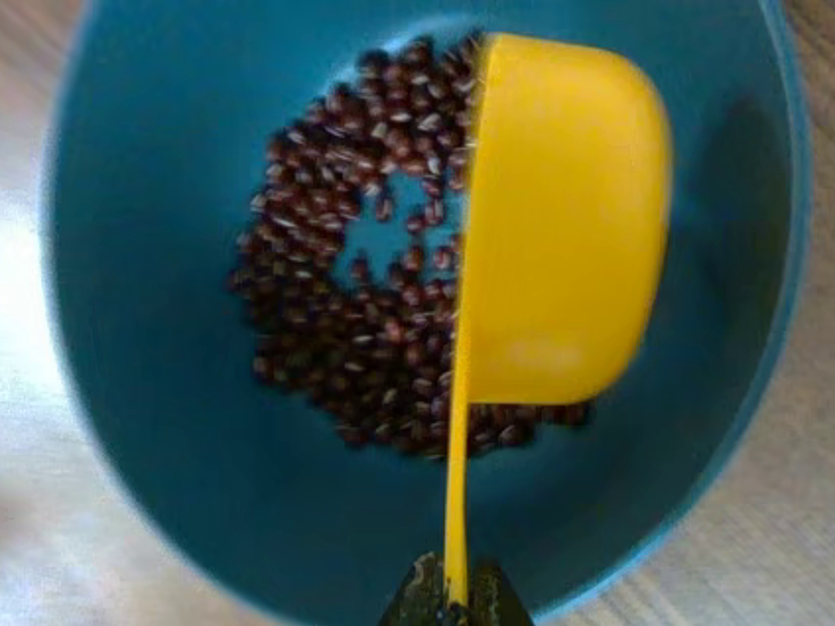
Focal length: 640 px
Question: What forward advance puts the fingertips level with the beans at pixel x=357, y=325? Answer in a sentence.
Answer: The fingertips would draw level with the beans at pixel x=357, y=325 after a forward move of 10.6 cm.

Question: How much reach is still needed along the approach axis to get level with the scoop at pixel x=560, y=219? Answer in a sentence.
Answer: Moving straight along its axis, the tool tip reaches the level of the scoop at pixel x=560, y=219 after 4.4 cm.

Question: Estimate the sideways and vertical offset of the scoop at pixel x=560, y=219 from the gripper's line of sight. Answer in a sentence.
Answer: Lining the jaws up with the scoop at pixel x=560, y=219 requires a translation of 1.7 cm right and 4.5 cm up.

Question: Measured only along the gripper's pointing direction, how far away from the fingertips is the bowl at pixel x=138, y=237? Answer in a sentence.
Answer: The axial distance from the jaws to the bowl at pixel x=138, y=237 is 9.8 cm.

Question: Work out whether, in its camera frame, the gripper shifts up or down to point straight at the bowl at pixel x=138, y=237. Answer in a sentence.
Answer: Seen from the hand camera, aiming at the bowl at pixel x=138, y=237 calls for a shift up.

Question: For alignment with the beans at pixel x=357, y=325, what lateral step should the arm take? Answer in a sentence.
Answer: The sideways correction needed to align the end effector with the beans at pixel x=357, y=325 is 3.3 cm left.

